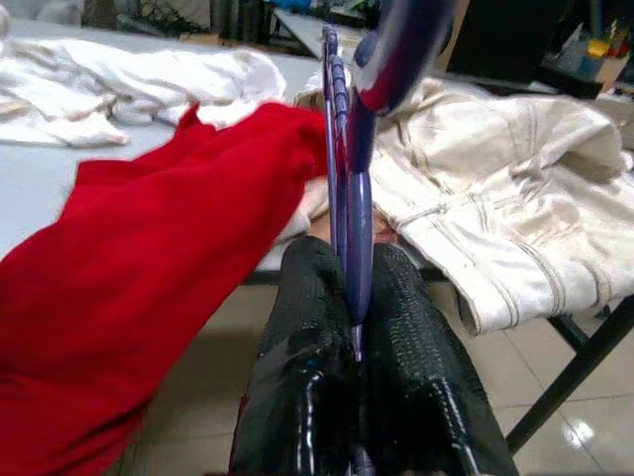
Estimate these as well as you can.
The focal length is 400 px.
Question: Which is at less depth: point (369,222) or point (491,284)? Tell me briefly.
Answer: Point (369,222).

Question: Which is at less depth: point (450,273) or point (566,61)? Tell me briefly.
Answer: Point (450,273).

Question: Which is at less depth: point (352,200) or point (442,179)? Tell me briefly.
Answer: Point (352,200).

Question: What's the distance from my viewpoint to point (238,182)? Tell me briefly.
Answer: About 26.0cm.

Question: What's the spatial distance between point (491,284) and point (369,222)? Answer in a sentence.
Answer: They're about 22.9cm apart.

